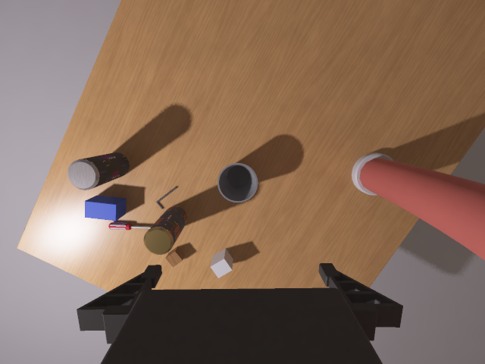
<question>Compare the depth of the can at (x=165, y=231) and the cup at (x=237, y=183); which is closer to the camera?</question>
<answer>the can</answer>
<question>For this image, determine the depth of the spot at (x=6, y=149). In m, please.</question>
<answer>1.289 metres</answer>
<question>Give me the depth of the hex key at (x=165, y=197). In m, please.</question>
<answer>0.595 metres</answer>
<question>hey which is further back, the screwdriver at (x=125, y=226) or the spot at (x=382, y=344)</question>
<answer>the spot at (x=382, y=344)</answer>
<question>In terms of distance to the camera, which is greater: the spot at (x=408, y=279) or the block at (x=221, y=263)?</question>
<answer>the spot at (x=408, y=279)</answer>
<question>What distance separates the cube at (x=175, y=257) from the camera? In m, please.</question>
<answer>0.596 metres</answer>
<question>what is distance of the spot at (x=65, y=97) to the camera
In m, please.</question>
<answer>1.242 metres</answer>
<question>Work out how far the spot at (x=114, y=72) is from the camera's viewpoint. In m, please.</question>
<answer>0.545 metres</answer>
